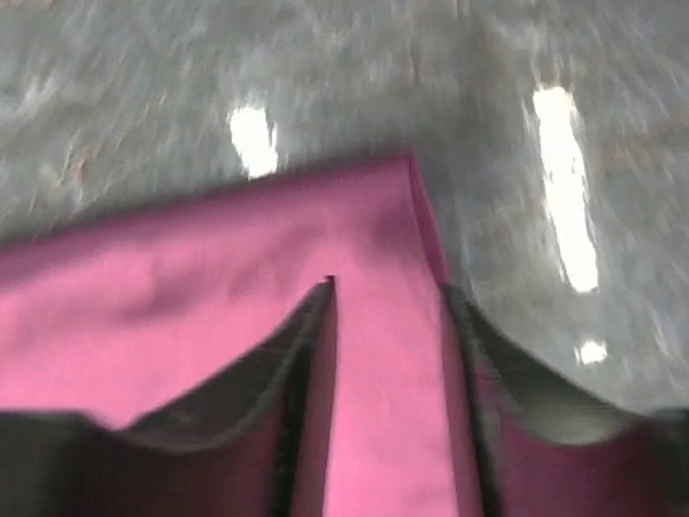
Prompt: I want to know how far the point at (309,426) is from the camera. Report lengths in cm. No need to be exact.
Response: 10 cm

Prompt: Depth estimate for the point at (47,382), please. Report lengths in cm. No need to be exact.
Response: 22 cm

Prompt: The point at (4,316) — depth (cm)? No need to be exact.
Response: 21 cm

